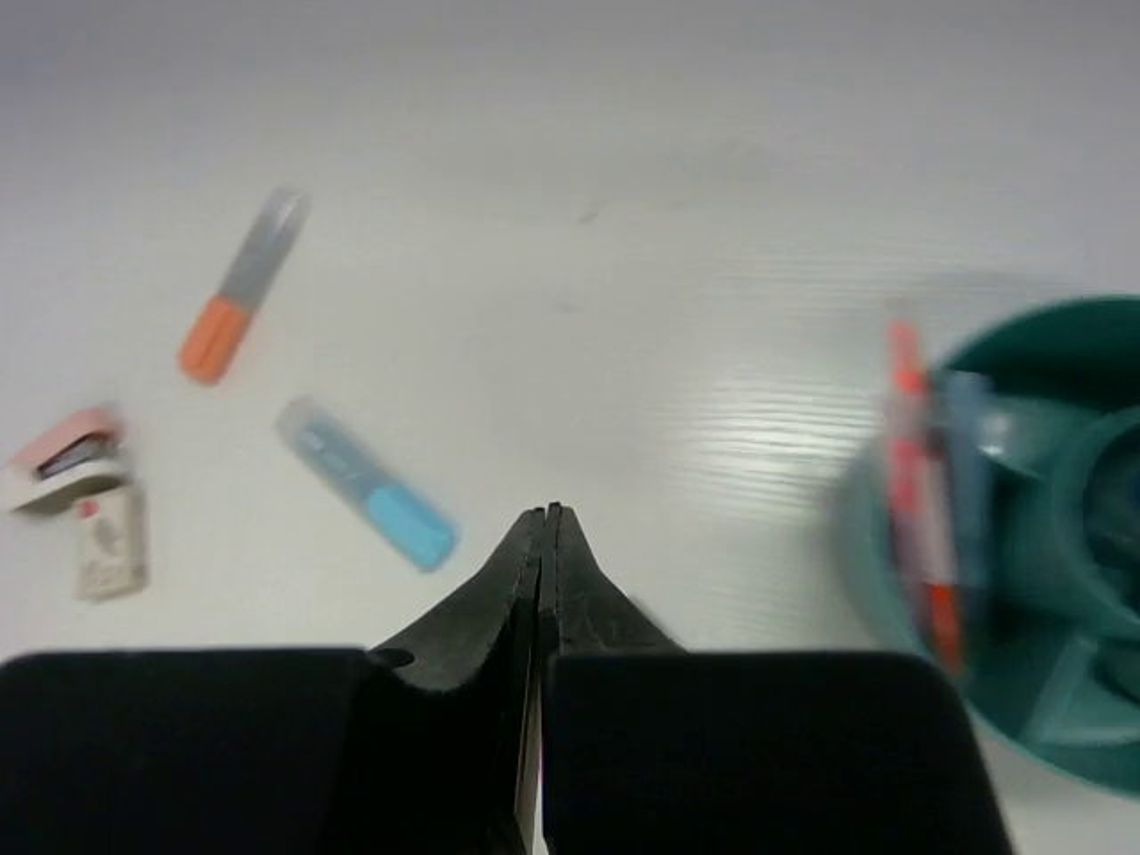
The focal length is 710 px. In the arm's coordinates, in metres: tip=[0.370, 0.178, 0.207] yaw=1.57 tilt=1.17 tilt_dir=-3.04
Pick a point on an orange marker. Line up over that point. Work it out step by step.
Orange marker: at (216, 337)
Where the gripper would land: (653, 586)
Error right in the image: about -0.229 m
Error up in the image: about 0.135 m
Image right, in the arm's axes = (cos(yaw), sin(yaw)) = (cos(1.57), sin(1.57)) = (0.001, 1.000)
Image up, in the arm's axes = (-sin(yaw), cos(yaw)) = (-1.000, 0.001)
Move = error right * image right + error up * image up = -0.229 * (0.001, 1.000) + 0.135 * (-1.000, 0.001) = (-0.135, -0.229) m
Goal = tip + move = (0.370, 0.178) + (-0.135, -0.229) = (0.235, -0.051) m
Length of the move = sqrt((-0.135)^2 + (-0.229)^2) = 0.266 m
Lined up before the move (within 0.02 m)? 0.266 >= 0.02, so no
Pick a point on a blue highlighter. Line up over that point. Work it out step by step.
Blue highlighter: at (401, 515)
Where the gripper would land: (653, 586)
Error right in the image: about -0.115 m
Error up in the image: about 0.034 m
Image right, in the arm's axes = (cos(yaw), sin(yaw)) = (cos(1.57), sin(1.57)) = (0.001, 1.000)
Image up, in the arm's axes = (-sin(yaw), cos(yaw)) = (-1.000, 0.001)
Move = error right * image right + error up * image up = -0.115 * (0.001, 1.000) + 0.034 * (-1.000, 0.001) = (-0.034, -0.115) m
Goal = tip + move = (0.370, 0.178) + (-0.034, -0.115) = (0.336, 0.063) m
Length of the move = sqrt((-0.034)^2 + (-0.115)^2) = 0.120 m
Lined up before the move (within 0.02 m)? 0.120 >= 0.02, so no
